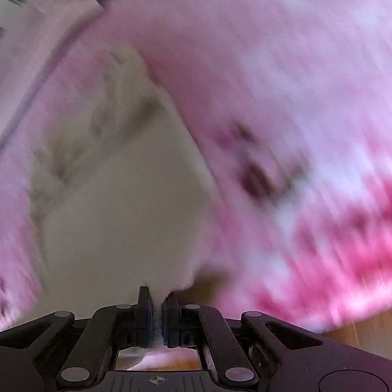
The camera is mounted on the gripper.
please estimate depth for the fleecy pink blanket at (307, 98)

It's 26.2 centimetres away.

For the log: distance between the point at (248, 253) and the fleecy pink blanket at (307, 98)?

It's about 16.9 centimetres.

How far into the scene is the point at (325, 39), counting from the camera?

It's 26.3 centimetres away.

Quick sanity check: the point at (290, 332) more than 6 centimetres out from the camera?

yes

